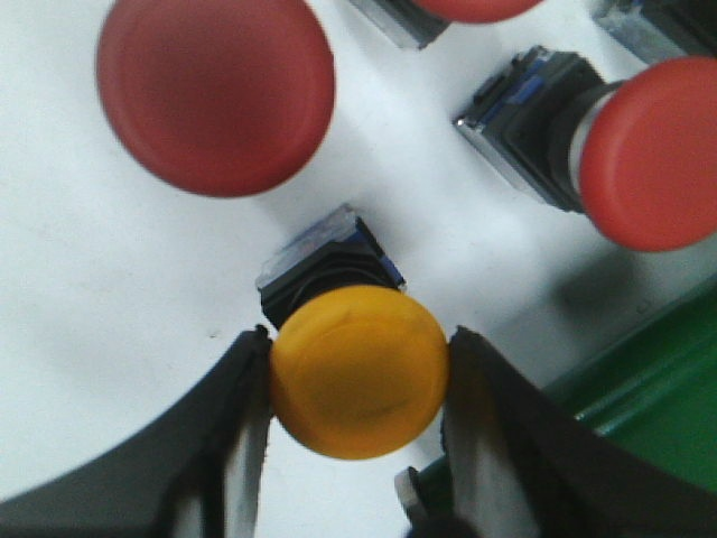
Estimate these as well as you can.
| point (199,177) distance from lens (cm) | 9.2 |
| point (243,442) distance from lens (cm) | 9.6 |
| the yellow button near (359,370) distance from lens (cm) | 11.2 |
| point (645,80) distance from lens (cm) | 10.2 |
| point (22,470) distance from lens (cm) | 18.7 |
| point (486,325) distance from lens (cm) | 19.9 |
